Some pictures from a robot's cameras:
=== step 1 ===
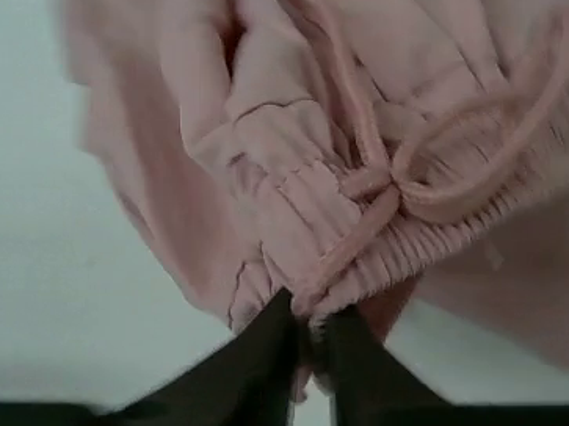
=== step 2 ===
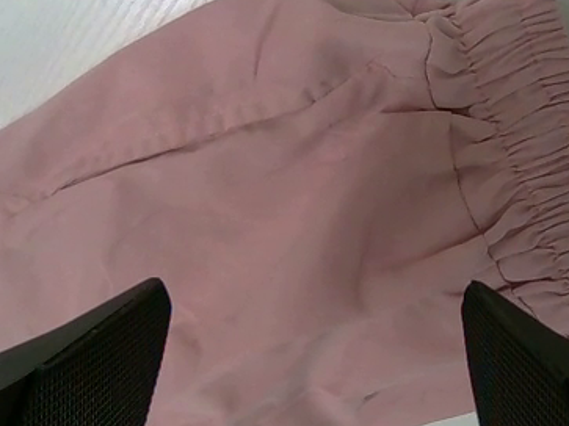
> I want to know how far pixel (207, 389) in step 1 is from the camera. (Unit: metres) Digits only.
0.086
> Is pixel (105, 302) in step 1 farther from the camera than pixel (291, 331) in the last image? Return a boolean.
True
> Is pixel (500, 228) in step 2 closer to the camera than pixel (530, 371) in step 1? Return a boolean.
True
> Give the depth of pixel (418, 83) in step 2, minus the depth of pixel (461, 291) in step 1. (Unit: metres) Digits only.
-0.203
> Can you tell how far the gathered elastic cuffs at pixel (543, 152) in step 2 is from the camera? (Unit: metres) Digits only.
0.215
